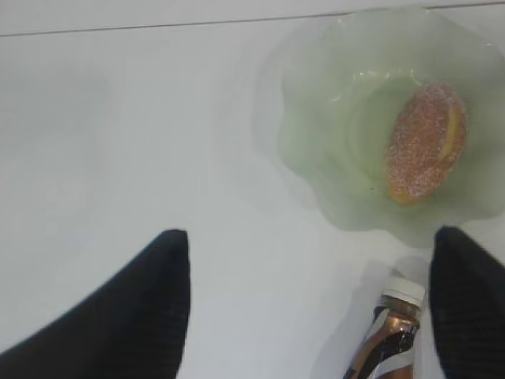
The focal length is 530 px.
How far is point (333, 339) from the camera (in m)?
0.455
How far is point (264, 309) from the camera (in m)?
0.463
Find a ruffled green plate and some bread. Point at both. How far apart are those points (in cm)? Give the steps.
Ruffled green plate: at (348, 83), depth ≈ 51.8 cm
Bread: at (430, 130), depth ≈ 44.5 cm
Gap in the image plane ≈ 7.7 cm
Depth gap = 51.8 - 44.5 = 7.3 cm
Straight-line distance = √(gap in the image plane² + depth gap²) = √(7.7² + 7.3²) = 10.6 cm
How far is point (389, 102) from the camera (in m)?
0.518
